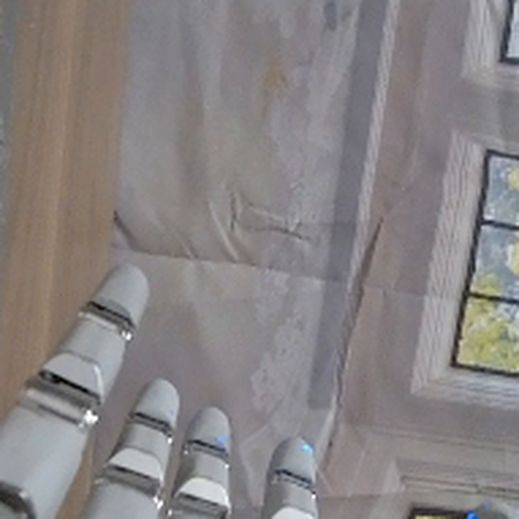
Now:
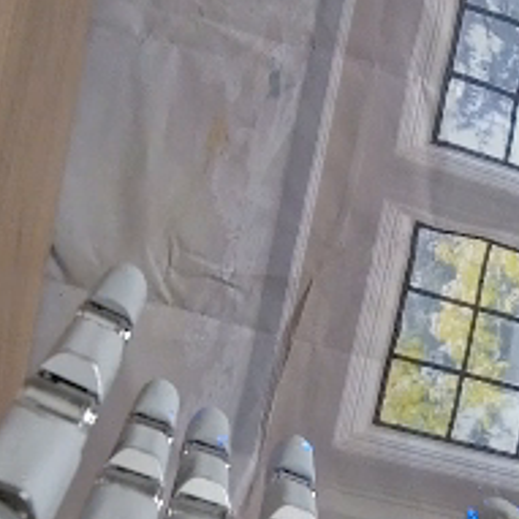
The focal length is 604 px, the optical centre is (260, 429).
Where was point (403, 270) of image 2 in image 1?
[475, 202]
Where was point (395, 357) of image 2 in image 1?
[471, 295]
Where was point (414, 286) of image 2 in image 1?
[487, 219]
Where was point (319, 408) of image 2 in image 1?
[395, 355]
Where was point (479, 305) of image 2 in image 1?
out of view
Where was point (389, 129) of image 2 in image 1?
[455, 51]
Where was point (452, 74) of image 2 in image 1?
out of view
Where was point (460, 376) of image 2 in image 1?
out of view
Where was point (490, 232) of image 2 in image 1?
out of view
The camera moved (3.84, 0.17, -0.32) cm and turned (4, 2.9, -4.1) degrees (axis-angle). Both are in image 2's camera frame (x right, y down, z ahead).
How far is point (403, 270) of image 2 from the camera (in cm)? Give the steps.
Match in image 1: (475, 202)
Lens distortion: small, but non-square pixels can throw off triangulation
Depth by eye: about 51.7 cm
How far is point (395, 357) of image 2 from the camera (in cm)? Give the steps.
Match in image 1: (471, 295)
Lens distortion: small, but non-square pixels can throw off triangulation
Depth by eye: about 51.9 cm
